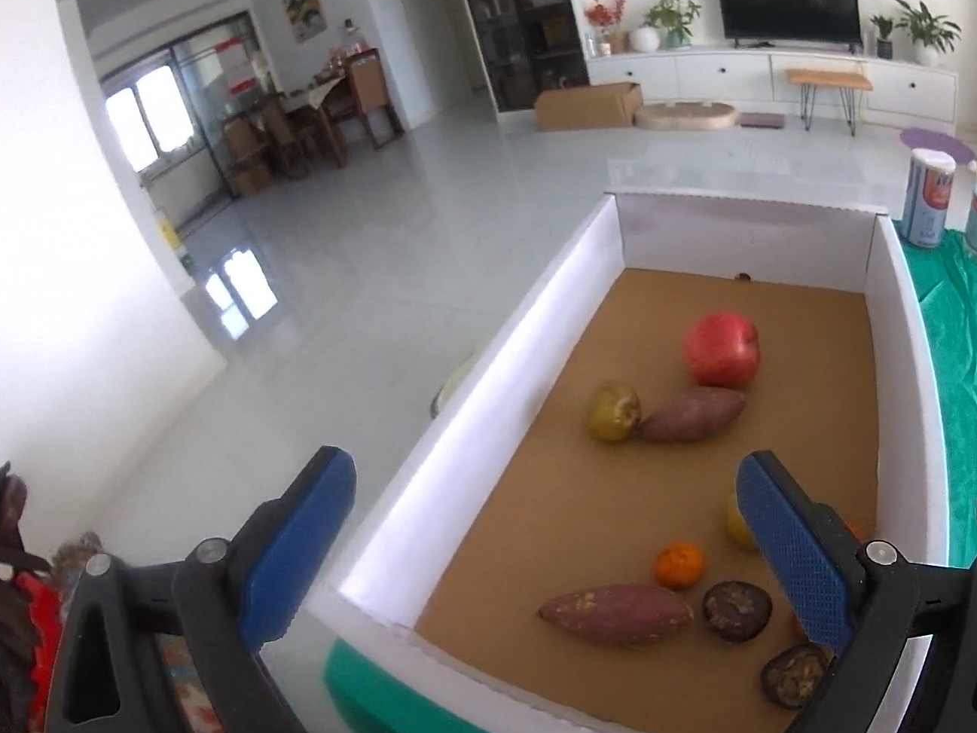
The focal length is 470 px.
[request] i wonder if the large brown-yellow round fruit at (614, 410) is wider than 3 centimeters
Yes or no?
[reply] Yes.
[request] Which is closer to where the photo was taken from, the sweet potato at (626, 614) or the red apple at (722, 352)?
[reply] The sweet potato.
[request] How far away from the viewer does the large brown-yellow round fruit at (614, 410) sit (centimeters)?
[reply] Approximately 35.1 centimeters.
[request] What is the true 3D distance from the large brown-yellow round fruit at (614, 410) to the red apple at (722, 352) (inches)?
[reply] Approximately 3.8 inches.
